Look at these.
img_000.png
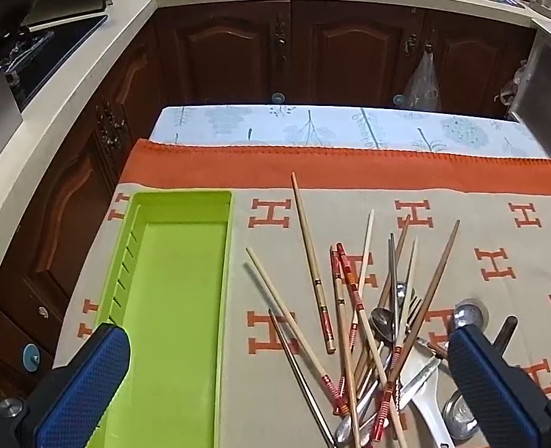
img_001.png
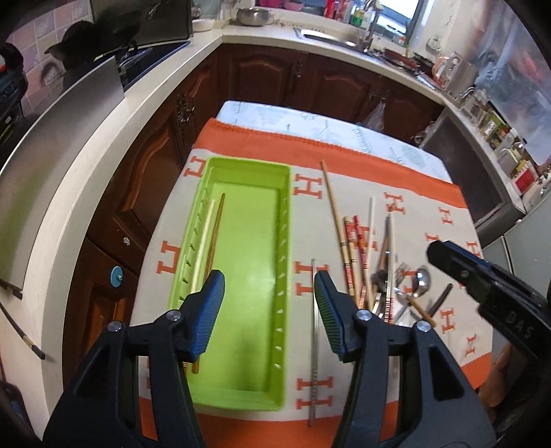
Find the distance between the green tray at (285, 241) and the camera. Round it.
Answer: 24 cm.
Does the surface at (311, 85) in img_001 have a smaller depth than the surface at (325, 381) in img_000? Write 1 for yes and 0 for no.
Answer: 0
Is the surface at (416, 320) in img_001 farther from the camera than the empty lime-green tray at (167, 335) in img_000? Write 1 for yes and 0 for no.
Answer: 0
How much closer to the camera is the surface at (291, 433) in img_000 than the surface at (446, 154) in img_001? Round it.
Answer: 44 cm.
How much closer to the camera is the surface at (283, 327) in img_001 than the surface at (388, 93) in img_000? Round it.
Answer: 86 cm.
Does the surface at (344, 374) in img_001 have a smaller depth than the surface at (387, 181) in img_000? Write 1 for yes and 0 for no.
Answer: 1
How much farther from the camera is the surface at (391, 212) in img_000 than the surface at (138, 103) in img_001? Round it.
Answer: 18 cm.
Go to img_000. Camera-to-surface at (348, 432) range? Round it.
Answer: 28 cm.
